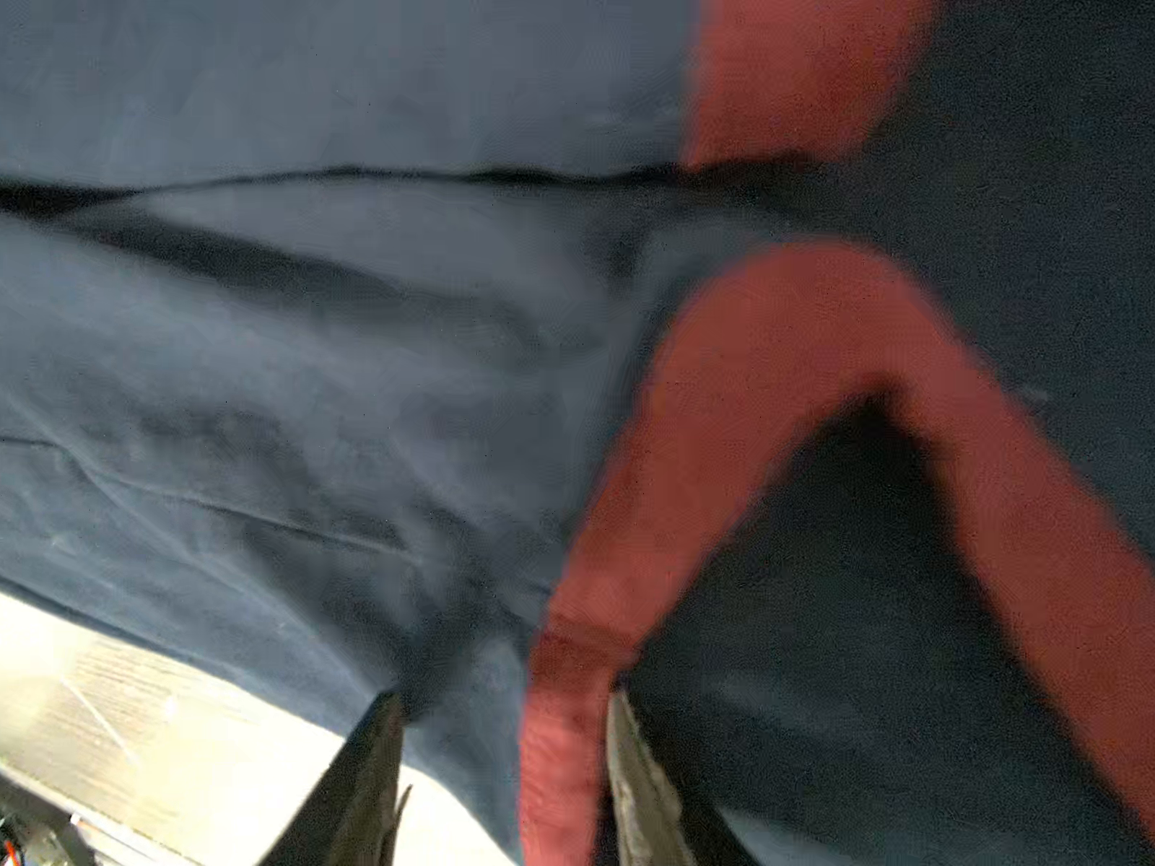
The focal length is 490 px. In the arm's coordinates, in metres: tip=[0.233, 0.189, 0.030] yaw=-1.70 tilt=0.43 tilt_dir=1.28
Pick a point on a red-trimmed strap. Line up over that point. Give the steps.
Red-trimmed strap: pixel (762, 85)
Where the gripper would land: (512, 709)
Error right in the picture ≈ 0.027 m
Error up in the picture ≈ 0.095 m
Picture right, in the arm's axes = (cos(yaw), sin(yaw)) = (cos(-1.70), sin(-1.70)) = (-0.129, -0.992)
Picture up, in the arm's axes = (-sin(yaw), cos(yaw)) = (0.992, -0.129)
Move = error right · picture right + error up · picture up = 0.027 · (-0.129, -0.992) + 0.095 · (0.992, -0.129) = (0.091, -0.039) m
Target = tip + move = (0.233, 0.189) + (0.091, -0.039) = (0.324, 0.150) m
Length of the move = √(0.091² + (-0.039)²) = 0.099 m
Lined up before moving (within 0.02 m)? 0.099 ≥ 0.02, so no
